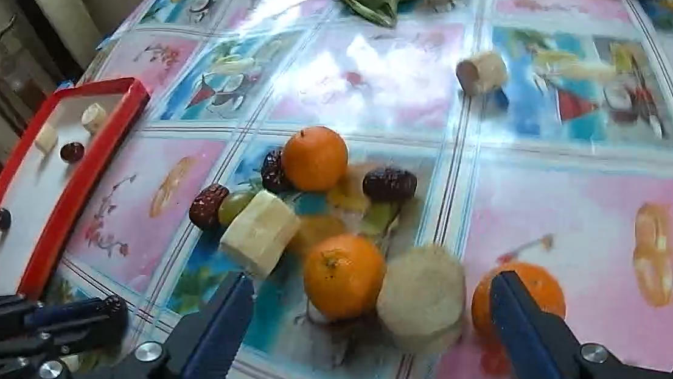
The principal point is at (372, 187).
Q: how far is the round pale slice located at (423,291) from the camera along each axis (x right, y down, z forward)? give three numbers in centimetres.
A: (1.9, 4.0, 13.0)
